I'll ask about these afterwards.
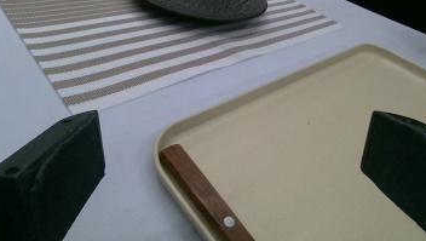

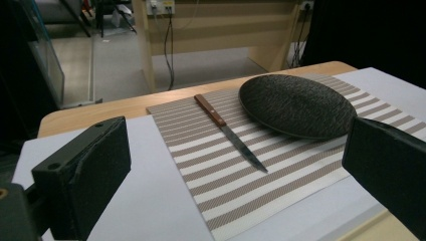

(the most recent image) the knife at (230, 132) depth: 35.2cm.
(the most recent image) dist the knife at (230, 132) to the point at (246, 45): 158.1cm.
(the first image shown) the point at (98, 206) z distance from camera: 15.3cm.
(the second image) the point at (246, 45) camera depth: 178.0cm.
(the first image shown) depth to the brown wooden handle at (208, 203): 15.2cm.
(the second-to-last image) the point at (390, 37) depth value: 46.2cm.
